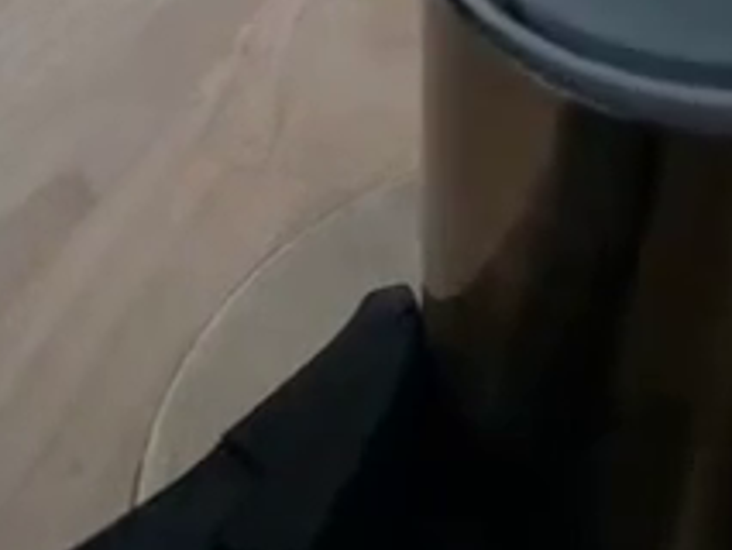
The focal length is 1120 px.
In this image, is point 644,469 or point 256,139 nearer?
point 644,469

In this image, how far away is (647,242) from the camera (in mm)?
69

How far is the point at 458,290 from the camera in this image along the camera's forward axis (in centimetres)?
8.3

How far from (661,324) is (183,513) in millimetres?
32

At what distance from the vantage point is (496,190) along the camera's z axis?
7.3 centimetres

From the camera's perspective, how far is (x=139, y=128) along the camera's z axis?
0.589 feet

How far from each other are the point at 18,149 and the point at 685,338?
0.428 ft

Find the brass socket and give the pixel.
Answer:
[709,317]

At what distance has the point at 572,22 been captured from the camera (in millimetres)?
65

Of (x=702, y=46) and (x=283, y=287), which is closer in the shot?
(x=702, y=46)

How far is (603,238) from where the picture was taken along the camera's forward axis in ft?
0.231

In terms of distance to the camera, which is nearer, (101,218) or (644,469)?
(644,469)

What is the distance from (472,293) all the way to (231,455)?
2.0cm

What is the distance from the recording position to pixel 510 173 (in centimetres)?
7.1

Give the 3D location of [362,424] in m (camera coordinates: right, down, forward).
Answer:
(0.000, 0.010, 0.080)

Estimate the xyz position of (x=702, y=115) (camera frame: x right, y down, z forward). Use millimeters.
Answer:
(20, -9, 63)

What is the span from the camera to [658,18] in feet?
0.204

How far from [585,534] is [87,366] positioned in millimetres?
79
